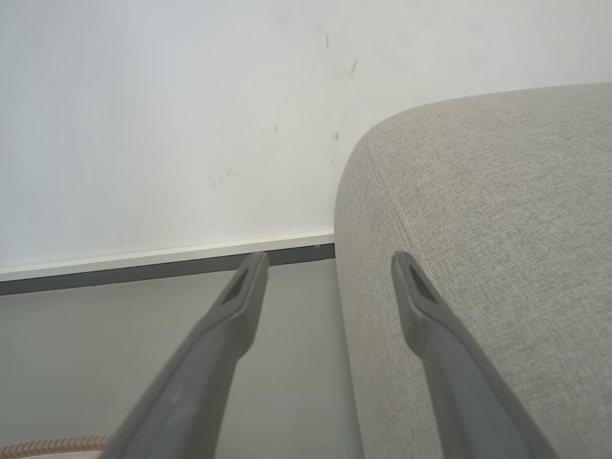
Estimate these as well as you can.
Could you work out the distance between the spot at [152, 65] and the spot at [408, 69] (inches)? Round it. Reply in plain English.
Going straight from the spot at [152, 65] to the spot at [408, 69] covers 14 inches.
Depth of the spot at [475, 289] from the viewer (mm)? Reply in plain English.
The range from the camera to the spot at [475, 289] is 129 millimetres.
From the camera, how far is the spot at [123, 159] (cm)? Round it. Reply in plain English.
The spot at [123, 159] sits 55 centimetres from the camera.
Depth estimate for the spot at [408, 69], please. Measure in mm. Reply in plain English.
From the lens, the spot at [408, 69] is about 454 millimetres away.
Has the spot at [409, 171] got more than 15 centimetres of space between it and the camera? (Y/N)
Y
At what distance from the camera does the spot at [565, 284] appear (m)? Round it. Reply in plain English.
From the viewpoint of this photo, the spot at [565, 284] is 0.11 metres away.
